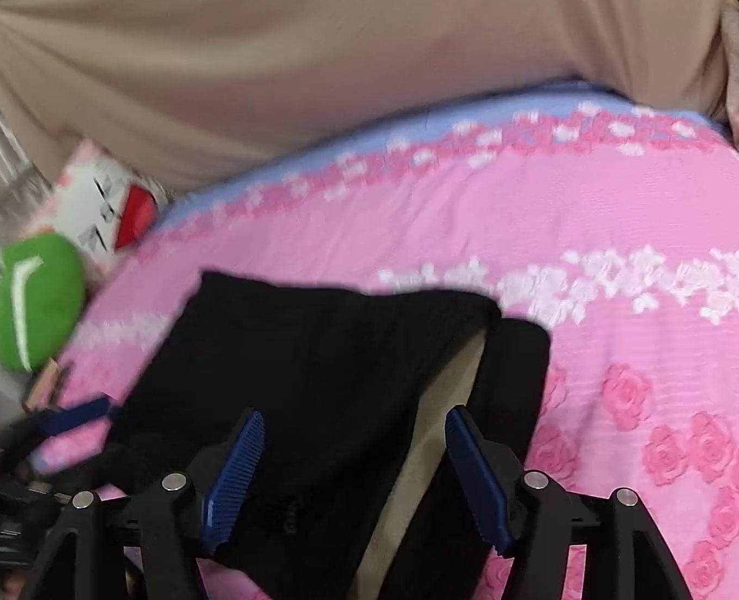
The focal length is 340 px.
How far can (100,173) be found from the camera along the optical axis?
0.633 metres

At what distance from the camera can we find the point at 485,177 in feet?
1.093

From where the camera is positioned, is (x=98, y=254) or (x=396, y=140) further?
(x=98, y=254)

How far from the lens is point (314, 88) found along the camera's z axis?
0.439 metres

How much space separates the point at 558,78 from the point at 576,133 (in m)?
0.146

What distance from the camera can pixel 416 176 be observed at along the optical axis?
0.385 meters

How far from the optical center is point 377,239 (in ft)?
1.061

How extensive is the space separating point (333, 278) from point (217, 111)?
446 millimetres

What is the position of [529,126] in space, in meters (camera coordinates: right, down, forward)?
(0.217, -0.239, 0.376)

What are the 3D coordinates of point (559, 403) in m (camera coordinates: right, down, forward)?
(0.106, 0.054, 0.158)

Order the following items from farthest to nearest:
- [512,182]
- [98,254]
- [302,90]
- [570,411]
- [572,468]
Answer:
1. [98,254]
2. [302,90]
3. [512,182]
4. [570,411]
5. [572,468]

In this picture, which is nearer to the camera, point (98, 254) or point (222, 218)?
point (222, 218)

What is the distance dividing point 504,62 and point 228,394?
20.85 inches

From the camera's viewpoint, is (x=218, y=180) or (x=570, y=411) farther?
(x=218, y=180)

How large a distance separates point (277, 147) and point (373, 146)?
0.215m

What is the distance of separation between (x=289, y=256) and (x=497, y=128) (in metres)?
0.330

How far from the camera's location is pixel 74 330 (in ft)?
1.915

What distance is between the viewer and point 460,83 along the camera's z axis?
1.386 ft

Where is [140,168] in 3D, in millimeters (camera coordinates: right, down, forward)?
(-589, -362, 687)

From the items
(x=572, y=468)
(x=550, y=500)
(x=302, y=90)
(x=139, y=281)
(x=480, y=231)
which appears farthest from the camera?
(x=139, y=281)

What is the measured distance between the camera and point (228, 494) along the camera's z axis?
0.236 ft

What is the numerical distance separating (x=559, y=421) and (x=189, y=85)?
0.657 metres

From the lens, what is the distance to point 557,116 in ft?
1.216
